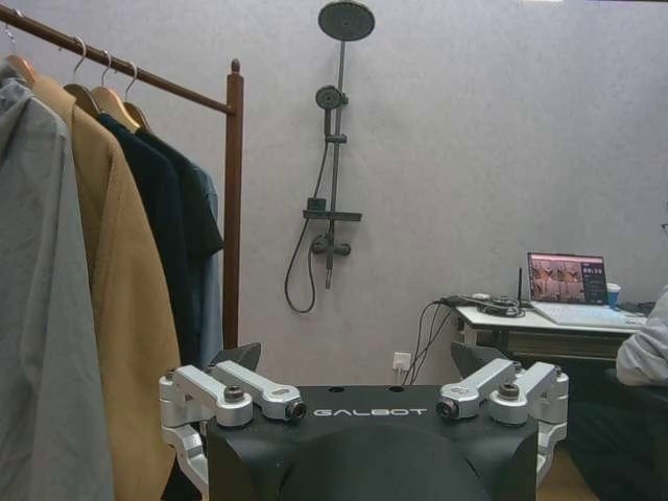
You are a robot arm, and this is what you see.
Q: Give me the range from the camera to the spot at (x=426, y=234). (in feet) A rough figure will do.
A: 7 feet.
Q: Roughly how much farther back than the spot at (x=631, y=392) is the spot at (x=419, y=308) (feet)? A rough figure will do.
A: 3 feet.
Q: From where this photo was taken, how far away is the spot at (x=367, y=65) (feet)? A rough figure will do.
A: 6 feet.
Q: How far back from the lens is the spot at (x=620, y=294) (feet)? A rough figure will do.
A: 7 feet.
Q: Based on this photo, what's the distance between the spot at (x=647, y=152) and the spot at (x=426, y=234) (feet)? A rough figure will do.
A: 4 feet.
